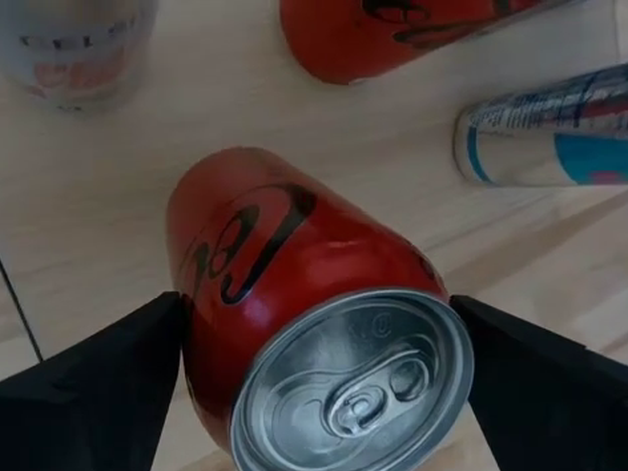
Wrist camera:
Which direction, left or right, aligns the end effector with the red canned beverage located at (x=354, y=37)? From what I can see, right.
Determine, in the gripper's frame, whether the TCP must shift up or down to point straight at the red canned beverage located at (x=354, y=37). You'd move up.
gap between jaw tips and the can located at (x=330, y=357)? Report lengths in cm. 2.5 cm in a straight line.
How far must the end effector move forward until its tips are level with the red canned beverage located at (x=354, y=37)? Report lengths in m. About 0.093 m, forward only.
